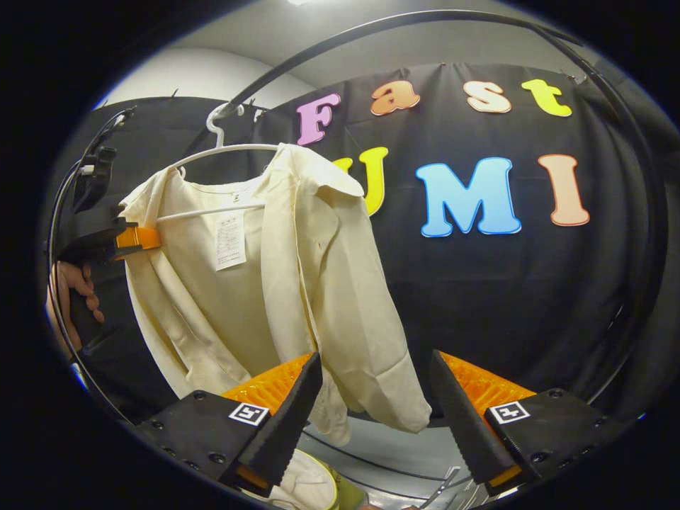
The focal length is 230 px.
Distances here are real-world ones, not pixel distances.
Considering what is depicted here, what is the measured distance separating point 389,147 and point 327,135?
0.353 meters

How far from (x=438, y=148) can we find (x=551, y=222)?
1.751 ft

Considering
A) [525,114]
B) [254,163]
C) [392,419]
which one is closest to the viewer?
[392,419]

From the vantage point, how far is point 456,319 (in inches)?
29.43

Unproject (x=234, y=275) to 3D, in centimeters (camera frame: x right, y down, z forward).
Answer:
(-14.3, 3.0, 28.3)

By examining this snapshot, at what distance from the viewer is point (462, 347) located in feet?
2.443

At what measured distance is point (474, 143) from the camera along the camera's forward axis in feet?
2.128

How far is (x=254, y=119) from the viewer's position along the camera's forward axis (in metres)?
1.132

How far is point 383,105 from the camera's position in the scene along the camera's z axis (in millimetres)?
831

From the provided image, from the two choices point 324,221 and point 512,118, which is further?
point 512,118

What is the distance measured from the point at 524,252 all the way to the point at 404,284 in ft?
1.570

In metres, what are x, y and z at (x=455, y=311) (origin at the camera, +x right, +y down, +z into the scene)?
(0.425, 0.242, 0.749)

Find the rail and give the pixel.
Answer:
(346, 35)

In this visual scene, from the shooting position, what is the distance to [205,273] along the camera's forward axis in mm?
283

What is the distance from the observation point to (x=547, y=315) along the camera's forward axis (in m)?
0.561

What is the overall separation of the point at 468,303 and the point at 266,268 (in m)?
0.740

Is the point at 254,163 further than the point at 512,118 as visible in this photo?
Yes

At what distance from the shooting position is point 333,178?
261 millimetres
